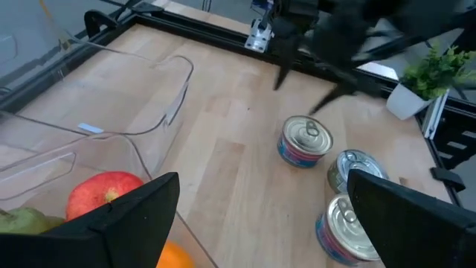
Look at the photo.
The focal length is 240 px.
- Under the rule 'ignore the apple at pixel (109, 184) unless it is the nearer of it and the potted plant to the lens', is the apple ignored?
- no
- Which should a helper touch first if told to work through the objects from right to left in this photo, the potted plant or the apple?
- the potted plant
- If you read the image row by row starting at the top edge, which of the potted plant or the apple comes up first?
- the potted plant
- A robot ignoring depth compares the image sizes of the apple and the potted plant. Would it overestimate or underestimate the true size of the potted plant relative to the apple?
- underestimate
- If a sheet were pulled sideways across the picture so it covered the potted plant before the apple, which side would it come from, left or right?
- right
